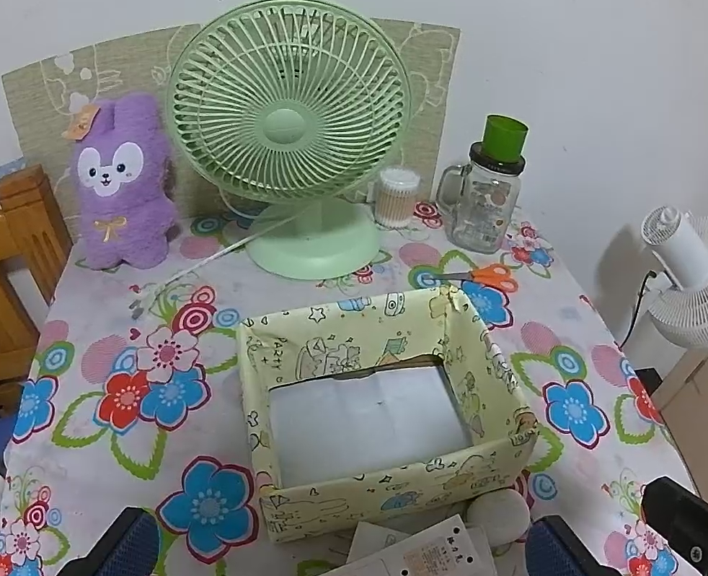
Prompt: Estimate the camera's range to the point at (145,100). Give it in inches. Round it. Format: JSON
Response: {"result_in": 19}

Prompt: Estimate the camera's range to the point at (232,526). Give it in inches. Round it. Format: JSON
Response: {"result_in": 12}

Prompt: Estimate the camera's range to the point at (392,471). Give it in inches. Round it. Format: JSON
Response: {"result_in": 10}

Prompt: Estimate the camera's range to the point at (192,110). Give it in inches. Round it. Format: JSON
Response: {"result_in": 14}

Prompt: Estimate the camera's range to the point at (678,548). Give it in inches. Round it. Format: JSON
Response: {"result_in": 4}

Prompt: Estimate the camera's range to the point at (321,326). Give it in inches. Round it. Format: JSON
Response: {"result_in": 14}

